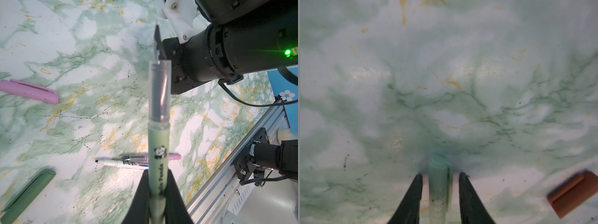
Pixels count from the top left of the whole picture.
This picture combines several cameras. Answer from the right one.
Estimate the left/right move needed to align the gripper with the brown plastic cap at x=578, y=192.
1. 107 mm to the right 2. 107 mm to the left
1. 107 mm to the right
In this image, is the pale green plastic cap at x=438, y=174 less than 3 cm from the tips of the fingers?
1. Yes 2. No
1. Yes
